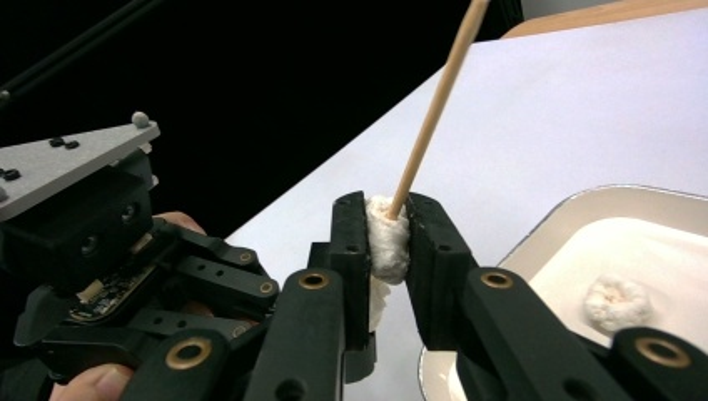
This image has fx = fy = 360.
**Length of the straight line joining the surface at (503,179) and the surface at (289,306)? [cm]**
24.3 centimeters

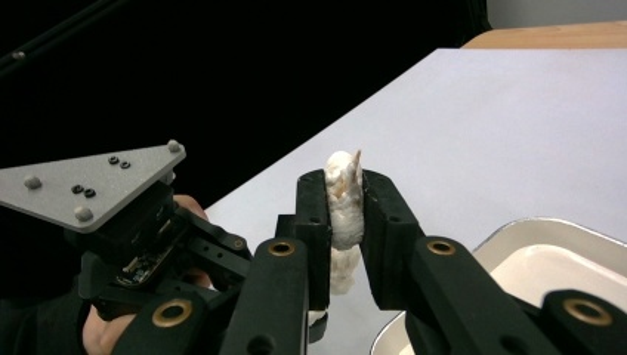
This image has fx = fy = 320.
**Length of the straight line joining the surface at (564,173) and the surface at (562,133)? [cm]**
5.1 centimeters

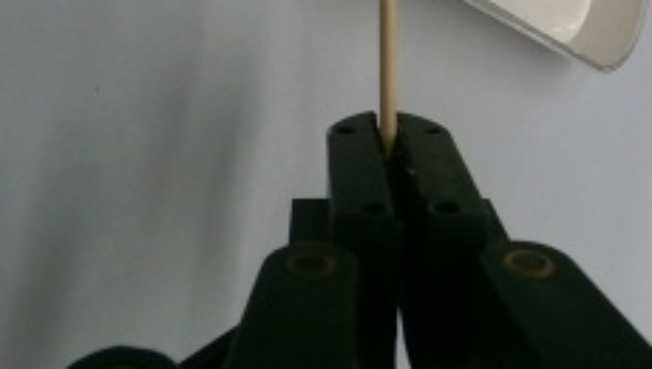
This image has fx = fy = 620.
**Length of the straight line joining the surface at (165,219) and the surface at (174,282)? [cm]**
1.3 centimeters

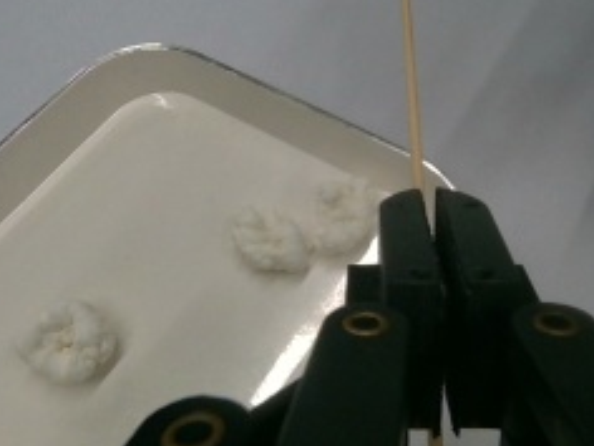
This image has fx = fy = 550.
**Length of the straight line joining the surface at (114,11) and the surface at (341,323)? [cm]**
22.1 centimeters

